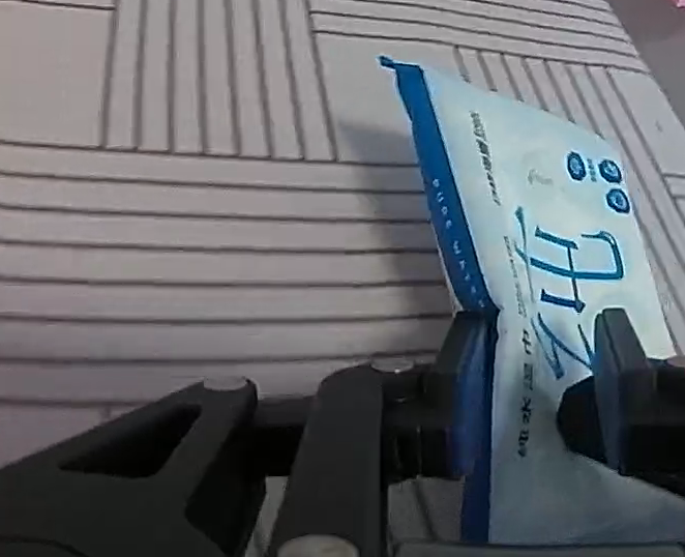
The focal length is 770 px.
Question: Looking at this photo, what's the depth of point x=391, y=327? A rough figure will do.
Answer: 20 cm

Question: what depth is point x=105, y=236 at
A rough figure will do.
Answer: 20 cm

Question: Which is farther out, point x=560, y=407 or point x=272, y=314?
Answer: point x=272, y=314

